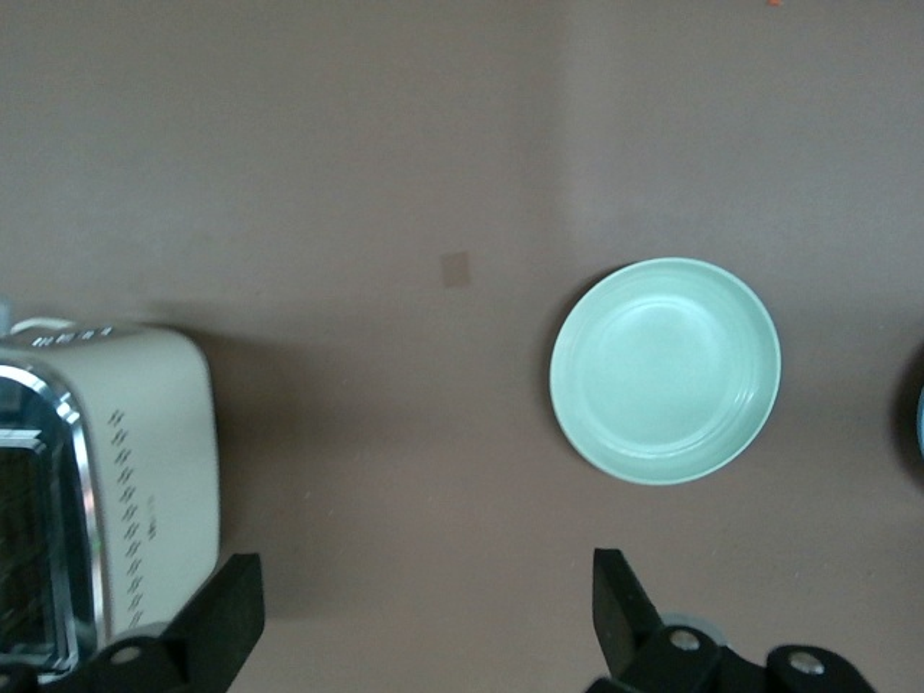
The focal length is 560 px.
Do I correct left or right to get aligned with the mint-green plate seen at (666, 374)? right
If the end effector travels 400mm straight along where it's pointed, does it stop short of the toaster seen at (107, 417)? no
How far do I need to slide sideways to line up with the toaster seen at (107, 417) (mm)? left: 220mm
If the hand keeps moving straight where it points, how far until the fingertips are level with the mint-green plate seen at (666, 374) (mm)? 337mm
